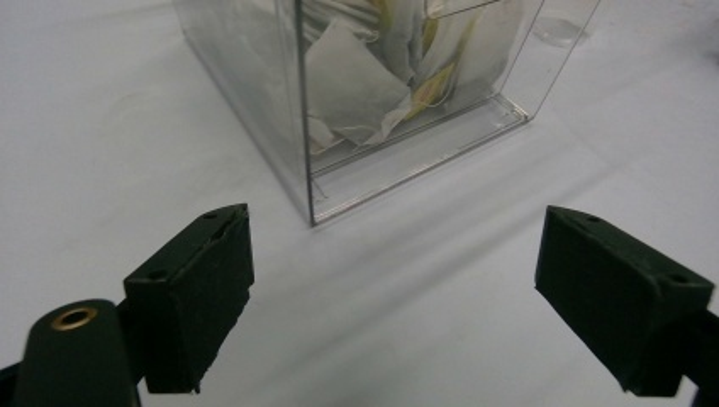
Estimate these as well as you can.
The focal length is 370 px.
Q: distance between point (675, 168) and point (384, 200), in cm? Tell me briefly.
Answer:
Around 17.8 cm, point to point.
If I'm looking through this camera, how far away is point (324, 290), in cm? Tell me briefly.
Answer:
Looks like 15.8 cm.
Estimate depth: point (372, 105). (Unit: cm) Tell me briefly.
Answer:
Approximately 18.1 cm.
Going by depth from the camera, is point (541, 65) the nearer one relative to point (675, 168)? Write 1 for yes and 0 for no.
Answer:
0
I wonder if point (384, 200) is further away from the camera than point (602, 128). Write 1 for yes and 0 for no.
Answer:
0
